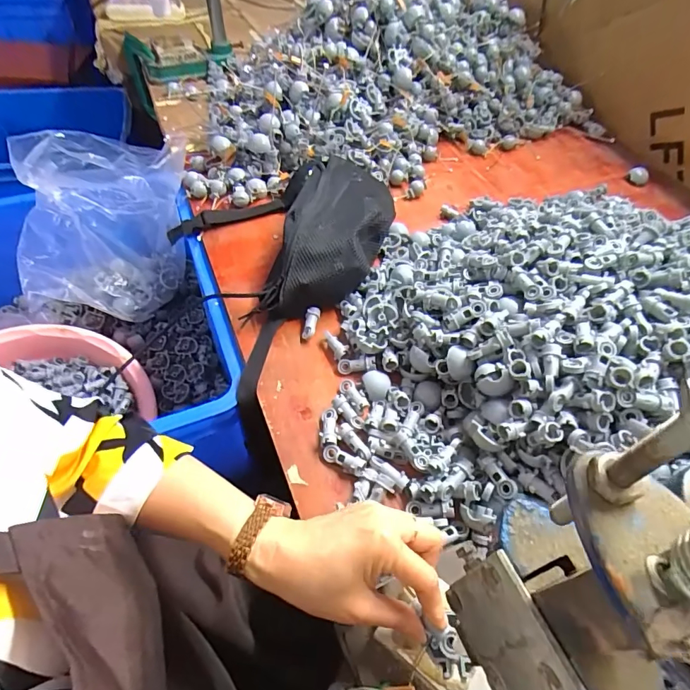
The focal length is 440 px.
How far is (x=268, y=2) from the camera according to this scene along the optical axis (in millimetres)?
2026

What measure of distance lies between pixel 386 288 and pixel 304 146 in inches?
14.21

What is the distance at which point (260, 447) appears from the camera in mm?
602

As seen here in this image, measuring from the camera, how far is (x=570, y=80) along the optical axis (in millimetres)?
999

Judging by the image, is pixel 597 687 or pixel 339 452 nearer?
pixel 597 687

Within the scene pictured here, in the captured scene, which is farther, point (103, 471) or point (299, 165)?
point (299, 165)

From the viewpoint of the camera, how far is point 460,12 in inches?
37.63

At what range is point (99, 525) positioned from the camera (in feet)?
0.971

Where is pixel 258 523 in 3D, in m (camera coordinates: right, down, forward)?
(-0.062, 0.129, 0.316)

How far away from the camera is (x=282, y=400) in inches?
19.56

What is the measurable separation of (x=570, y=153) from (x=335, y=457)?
33.07 inches

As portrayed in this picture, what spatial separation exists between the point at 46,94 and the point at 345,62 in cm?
155.1

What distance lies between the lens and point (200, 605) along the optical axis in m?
0.408

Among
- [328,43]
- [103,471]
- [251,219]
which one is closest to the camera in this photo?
[103,471]

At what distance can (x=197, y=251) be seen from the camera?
0.678m

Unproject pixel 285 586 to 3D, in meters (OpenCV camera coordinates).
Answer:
(-0.039, 0.160, 0.288)

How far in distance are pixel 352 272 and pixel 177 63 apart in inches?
38.54

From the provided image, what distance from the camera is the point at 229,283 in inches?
24.54

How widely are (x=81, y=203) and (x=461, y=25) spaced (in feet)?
2.836

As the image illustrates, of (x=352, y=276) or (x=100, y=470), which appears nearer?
(x=100, y=470)

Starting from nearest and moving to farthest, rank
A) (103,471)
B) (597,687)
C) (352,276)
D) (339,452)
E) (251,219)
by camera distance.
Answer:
(597,687), (103,471), (339,452), (352,276), (251,219)

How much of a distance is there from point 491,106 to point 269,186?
1.724 feet

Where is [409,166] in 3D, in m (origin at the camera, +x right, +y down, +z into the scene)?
(0.116, -0.321, 0.790)
